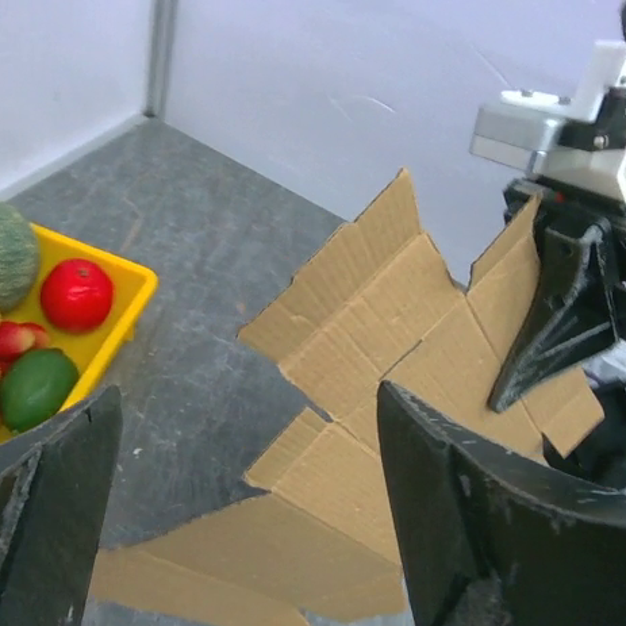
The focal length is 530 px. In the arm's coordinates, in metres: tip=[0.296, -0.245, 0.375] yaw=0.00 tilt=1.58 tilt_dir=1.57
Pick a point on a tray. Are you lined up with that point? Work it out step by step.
Tray: pixel (114, 338)
Where the gripper would land if lowered straight down: (185, 592)
Offset right in the image ≈ -0.081 m
Offset up in the image ≈ 0.245 m
Image right, in the arm's axes = (cos(yaw), sin(yaw)) = (cos(0.00), sin(0.00)) = (1.000, 0.000)
Image up, in the arm's axes = (-sin(yaw), cos(yaw)) = (0.000, 1.000)
Move = offset right × image right + offset up × image up = -0.081 × (1.000, 0.000) + 0.245 × (0.000, 1.000) = (-0.081, 0.245) m
Goal = tip + move = (0.296, -0.245) + (-0.081, 0.245) = (0.215, 0.000) m
Length of the move = √((-0.081)² + 0.245²) = 0.258 m
Lined up (within 0.02 m)? 0.258 ≥ 0.02, so no
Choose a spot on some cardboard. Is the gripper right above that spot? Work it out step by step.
Cardboard: pixel (395, 367)
Where the gripper would land if lowered straight down: (185, 592)
Offset right in the image ≈ 0.087 m
Offset up in the image ≈ 0.074 m
Image right, in the arm's axes = (cos(yaw), sin(yaw)) = (cos(0.00), sin(0.00)) = (1.000, 0.000)
Image up, in the arm's axes = (-sin(yaw), cos(yaw)) = (0.000, 1.000)
Move = offset right × image right + offset up × image up = 0.087 × (1.000, 0.000) + 0.074 × (0.000, 1.000) = (0.087, 0.074) m
Goal = tip + move = (0.296, -0.245) + (0.087, 0.074) = (0.383, -0.171) m
Length of the move = √(0.087² + 0.074²) = 0.114 m
Lined up (within 0.02 m)? 0.114 ≥ 0.02, so no
